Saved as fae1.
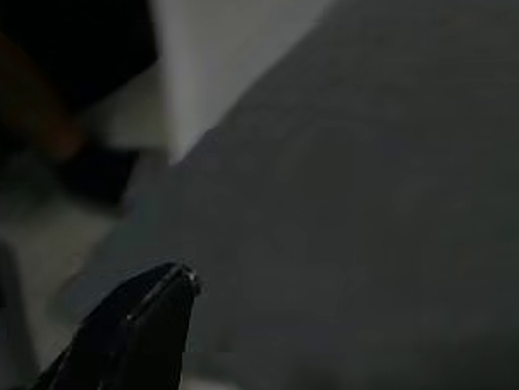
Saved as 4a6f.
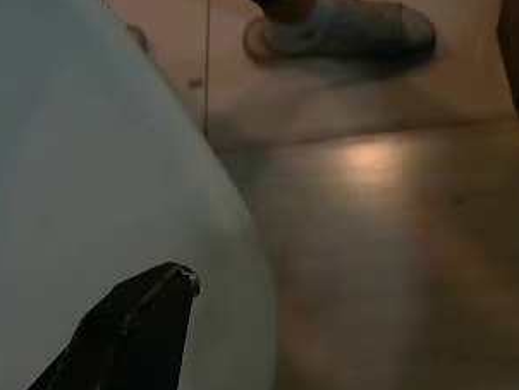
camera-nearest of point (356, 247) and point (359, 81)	point (356, 247)
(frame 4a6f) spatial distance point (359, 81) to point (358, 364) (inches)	16.7
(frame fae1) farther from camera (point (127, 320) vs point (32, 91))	point (32, 91)
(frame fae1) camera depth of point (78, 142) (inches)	41.0
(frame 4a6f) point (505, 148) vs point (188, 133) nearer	point (188, 133)
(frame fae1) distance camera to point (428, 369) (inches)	9.8
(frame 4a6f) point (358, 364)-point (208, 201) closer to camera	point (208, 201)
